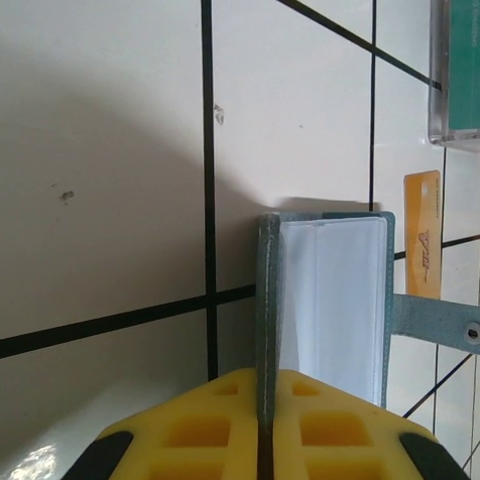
lateral gap to the tan-orange card @ (422, 191) (cm) = right 9
range to the tan-orange card @ (422, 191) (cm) = 24
